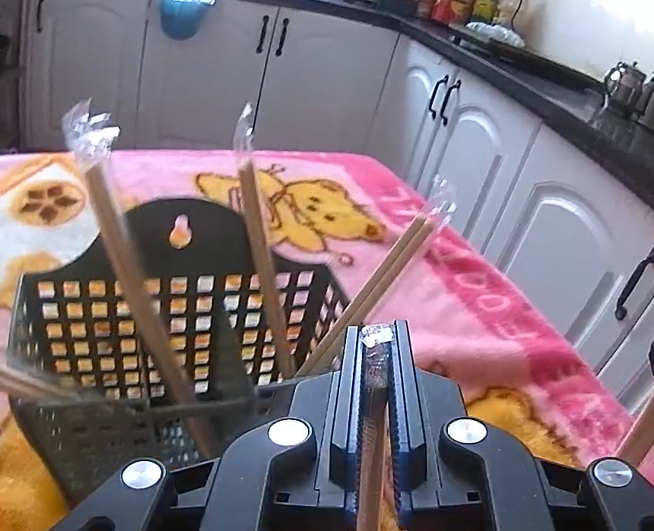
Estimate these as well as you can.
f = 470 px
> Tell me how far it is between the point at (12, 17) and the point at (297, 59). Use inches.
It comes to 38.4 in.
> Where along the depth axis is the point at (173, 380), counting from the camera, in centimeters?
I'd say 22.6 cm.
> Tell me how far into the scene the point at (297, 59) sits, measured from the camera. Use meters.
Its depth is about 1.407 m.
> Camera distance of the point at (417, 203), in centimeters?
It's 63.7 cm away.
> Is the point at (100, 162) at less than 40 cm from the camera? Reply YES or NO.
YES
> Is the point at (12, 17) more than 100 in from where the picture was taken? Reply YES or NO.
NO
